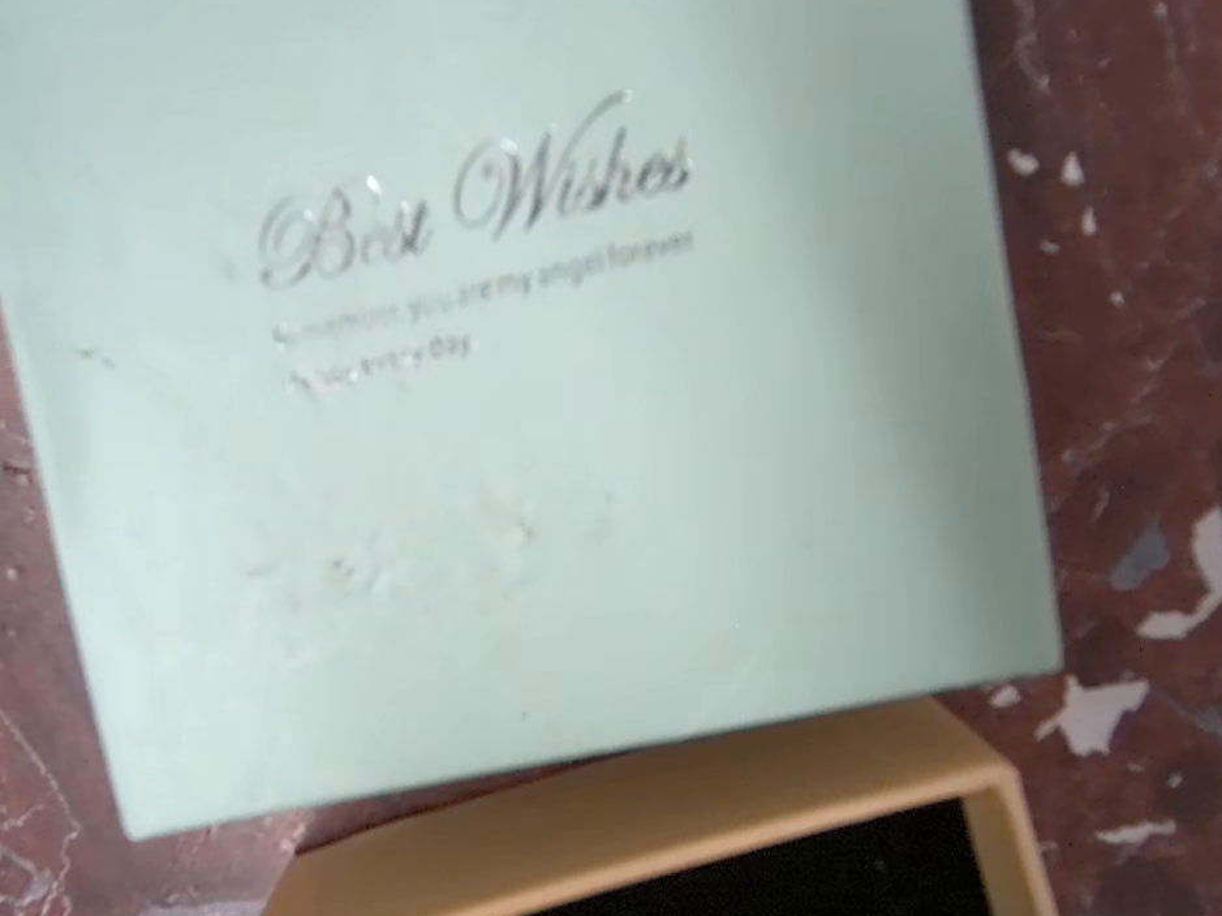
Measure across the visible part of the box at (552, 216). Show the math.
True size ≈ 9.0 cm
Edges: (4, 316), (984, 138)
Apparent size = √((984 − 4)² + (316 − 138)²) = 996 px
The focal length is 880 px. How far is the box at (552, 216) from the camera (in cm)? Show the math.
Distance from the camera = focal length × true size / apparent size = 880 × 9.0 / 996 = 8.0 cm
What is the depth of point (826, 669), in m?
0.08
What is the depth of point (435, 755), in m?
0.09
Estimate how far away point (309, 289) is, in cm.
8.1
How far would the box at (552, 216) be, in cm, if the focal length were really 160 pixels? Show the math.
Distance from the camera = focal length × true size / apparent size = 160 × 9.0 / 996 = 1.4 cm
